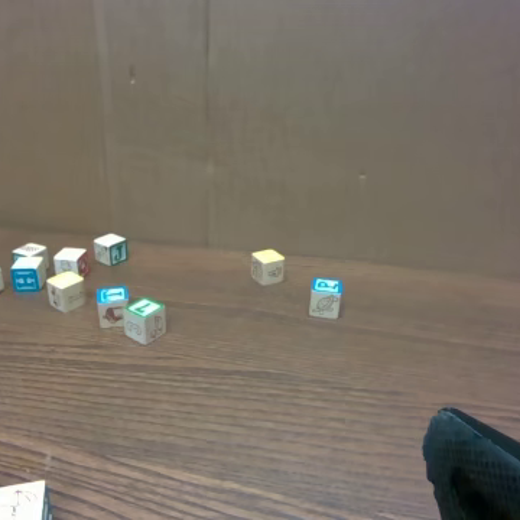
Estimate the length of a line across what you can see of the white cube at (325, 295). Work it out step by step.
Physical size: about 3.9 cm
Edges: (323, 316), (328, 279)
Size in the image = sqrt((328 - 323)^2 + (316 - 279)^2) = 37 px
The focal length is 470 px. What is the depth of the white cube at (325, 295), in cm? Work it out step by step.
Distance = focal length * physical size / size in the image = 470 * 3.9 / 37 = 49.5 cm
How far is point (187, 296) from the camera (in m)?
0.530
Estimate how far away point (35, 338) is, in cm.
45.7
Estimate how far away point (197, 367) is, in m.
0.415
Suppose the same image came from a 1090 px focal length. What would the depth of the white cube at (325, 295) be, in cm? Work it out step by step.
Distance = focal length * physical size / size in the image = 1090 * 3.9 / 37 = 114.9 cm
